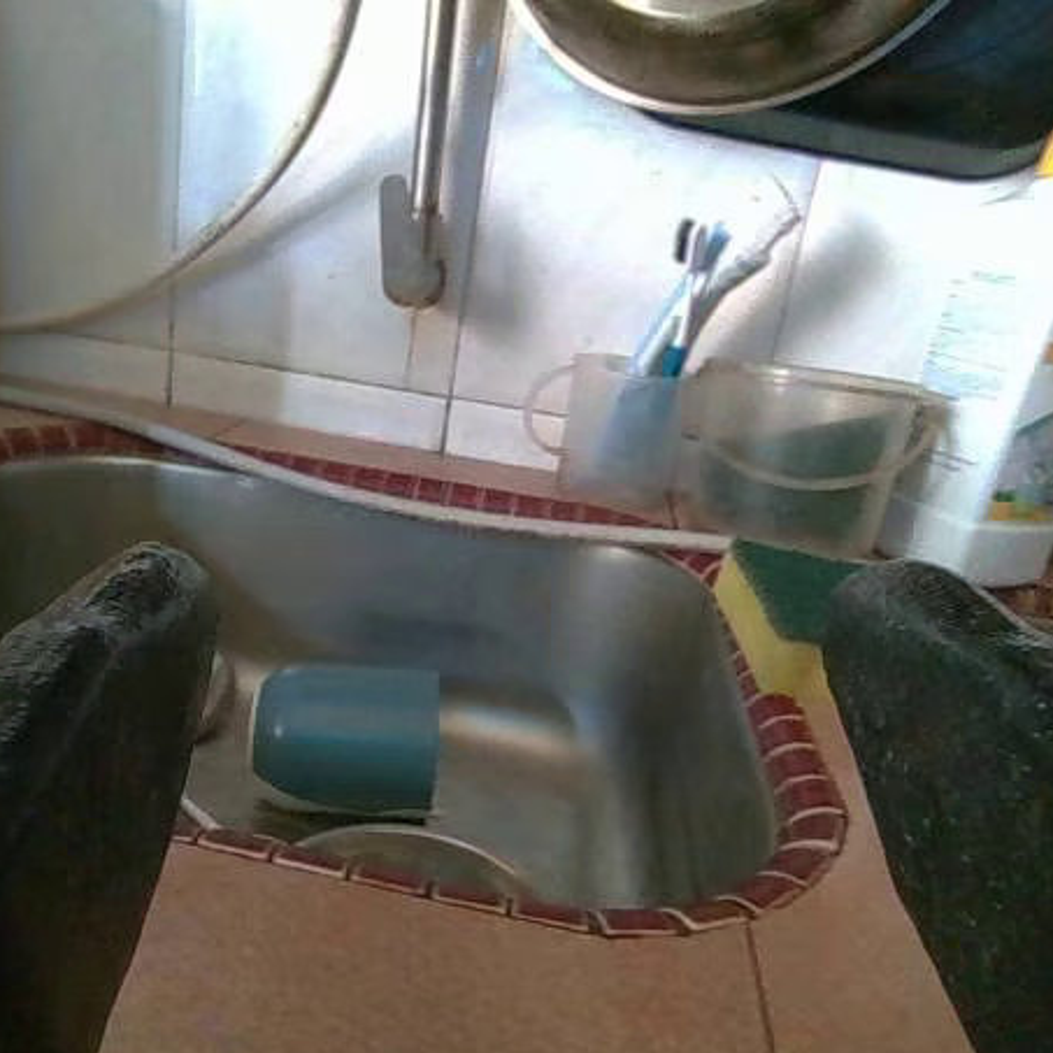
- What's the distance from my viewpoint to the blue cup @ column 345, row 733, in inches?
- About 18.2 in from the camera.
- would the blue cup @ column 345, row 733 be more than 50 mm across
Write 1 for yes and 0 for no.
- 1
